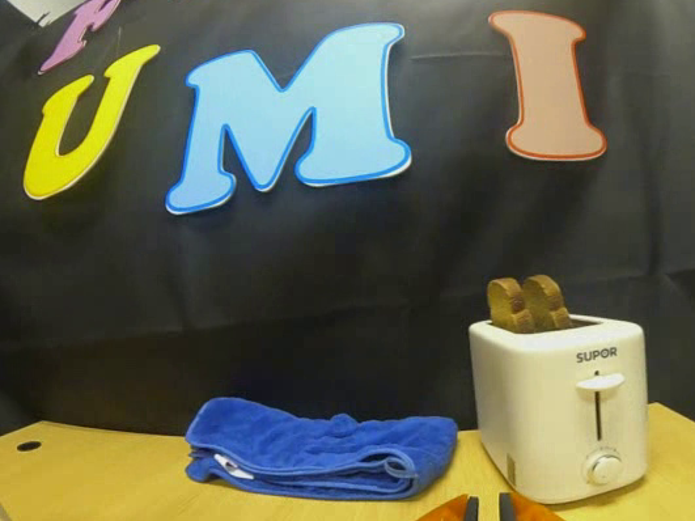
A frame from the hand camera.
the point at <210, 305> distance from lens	55.3 cm
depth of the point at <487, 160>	52.8 cm
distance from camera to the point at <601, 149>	51.5 cm
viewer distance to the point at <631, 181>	50.3 cm
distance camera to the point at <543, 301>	36.1 cm
